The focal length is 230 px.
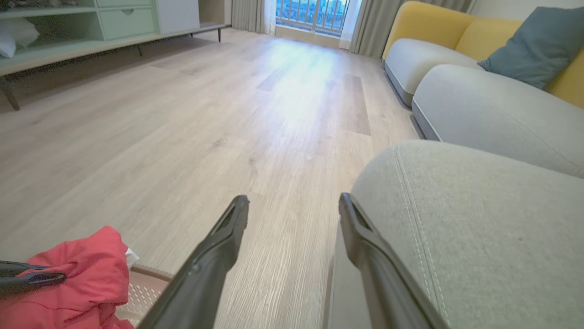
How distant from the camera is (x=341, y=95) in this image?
1.58 metres

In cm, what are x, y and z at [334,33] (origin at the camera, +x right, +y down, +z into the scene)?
(63.9, -192.9, 333.5)

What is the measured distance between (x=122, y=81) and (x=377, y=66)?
246.8cm

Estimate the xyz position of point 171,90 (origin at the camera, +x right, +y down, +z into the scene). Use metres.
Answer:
(-0.654, -0.401, 1.232)

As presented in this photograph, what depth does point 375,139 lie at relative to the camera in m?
1.13

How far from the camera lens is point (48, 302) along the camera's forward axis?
199 millimetres

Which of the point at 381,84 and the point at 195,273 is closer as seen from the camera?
the point at 195,273

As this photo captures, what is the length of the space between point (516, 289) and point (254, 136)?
0.90 m

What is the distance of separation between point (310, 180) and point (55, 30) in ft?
5.08

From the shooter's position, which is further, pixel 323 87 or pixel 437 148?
pixel 323 87

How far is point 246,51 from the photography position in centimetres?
222.2

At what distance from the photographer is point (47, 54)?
91.5 cm

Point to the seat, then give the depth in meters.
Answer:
(478, 237), 0.204 meters

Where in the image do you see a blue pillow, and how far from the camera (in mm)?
[533, 45], 1119 mm

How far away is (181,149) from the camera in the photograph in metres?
0.83

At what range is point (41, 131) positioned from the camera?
31.27 inches

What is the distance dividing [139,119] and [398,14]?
103.63 inches

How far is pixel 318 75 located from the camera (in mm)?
1918
